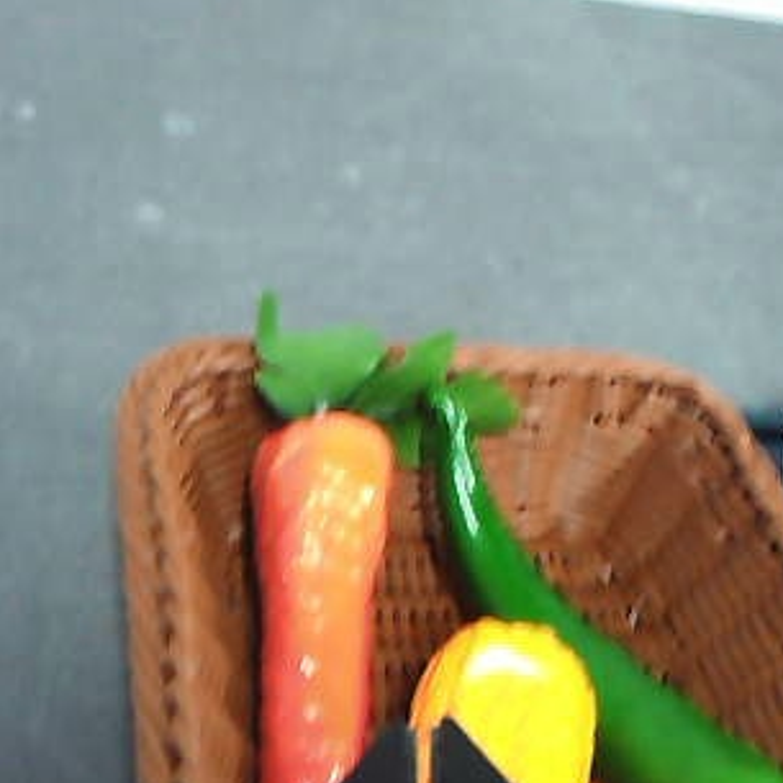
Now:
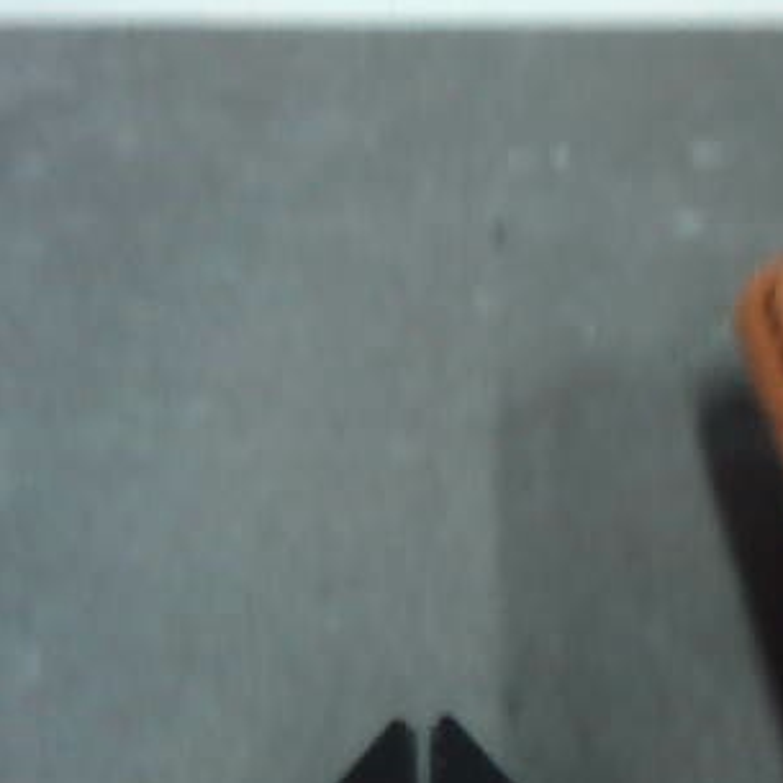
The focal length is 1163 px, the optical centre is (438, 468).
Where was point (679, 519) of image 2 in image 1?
[80, 581]
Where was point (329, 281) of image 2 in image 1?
out of view
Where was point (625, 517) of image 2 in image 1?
[27, 581]
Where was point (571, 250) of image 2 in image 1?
[18, 243]
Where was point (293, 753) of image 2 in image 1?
out of view
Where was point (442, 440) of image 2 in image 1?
out of view
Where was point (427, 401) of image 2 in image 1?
out of view
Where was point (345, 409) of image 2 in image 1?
out of view
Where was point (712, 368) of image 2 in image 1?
hidden
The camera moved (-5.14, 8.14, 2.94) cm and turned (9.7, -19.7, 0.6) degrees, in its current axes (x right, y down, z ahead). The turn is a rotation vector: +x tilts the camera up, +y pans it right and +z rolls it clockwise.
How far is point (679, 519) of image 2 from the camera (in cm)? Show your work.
In image 1: (80, 581)
Lens distortion: small
With the camera's turn undone = (80, 581) rotated by (-9.7, 19.7, -0.6) degrees = (489, 779)
Disparity in y = 779 - 519 = 260 px
Pixels from centre = 779 - 468 = 311 px
Depth = (focal length * move down - pixels from centre * move ahead) / disparity = (1163 * 8.14 - 311 * 2.94) / 260 = (9466.82 - 914.34) / 260 = 8552.48 / 260 = 32.9 cm
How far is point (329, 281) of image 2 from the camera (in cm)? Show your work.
In image 1: out of view, so can't triangulate
Depth by eye: about 44.2 cm
